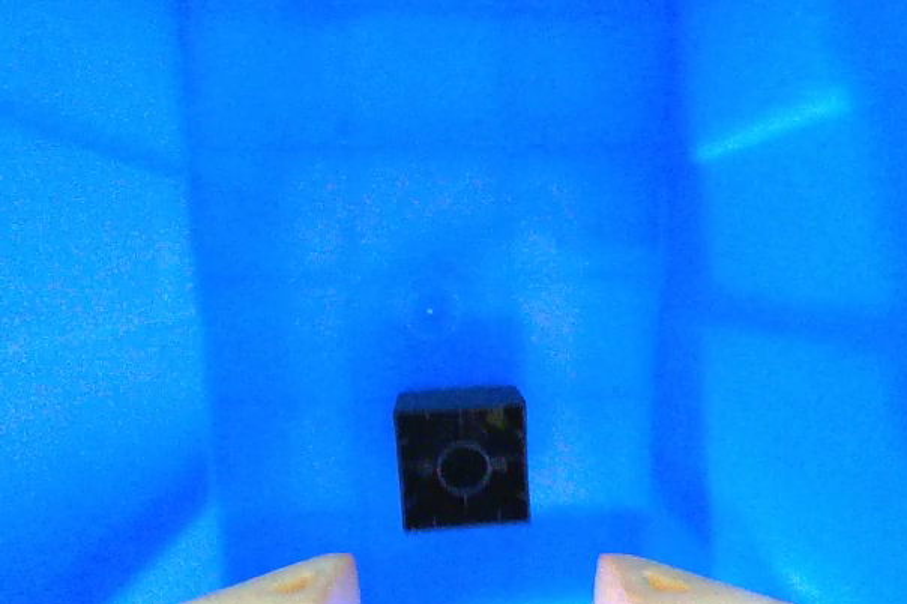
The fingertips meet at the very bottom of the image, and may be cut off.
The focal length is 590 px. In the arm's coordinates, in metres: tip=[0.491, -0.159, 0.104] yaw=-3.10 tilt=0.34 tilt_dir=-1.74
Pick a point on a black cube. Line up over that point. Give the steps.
Black cube: at (463, 459)
Where the gripper would land: (458, 478)
Error right in the image ≈ 0.001 m
Error up in the image ≈ 0.005 m
Image right, in the arm's axes = (cos(yaw), sin(yaw)) = (cos(-3.10), sin(-3.10)) = (-0.999, -0.042)
Image up, in the arm's axes = (-sin(yaw), cos(yaw)) = (0.042, -0.999)
Move = error right × image right + error up × image up = 0.001 × (-0.999, -0.042) + 0.005 × (0.042, -0.999) = (-0.001, -0.005) m
Goal = tip + move = (0.491, -0.159) + (-0.001, -0.005) = (0.490, -0.164) m
Distance to move = √((-0.001)² + (-0.005)²) = 0.005 m
Lined up already (within 0.02 m)? 0.005 < 0.02, so yes
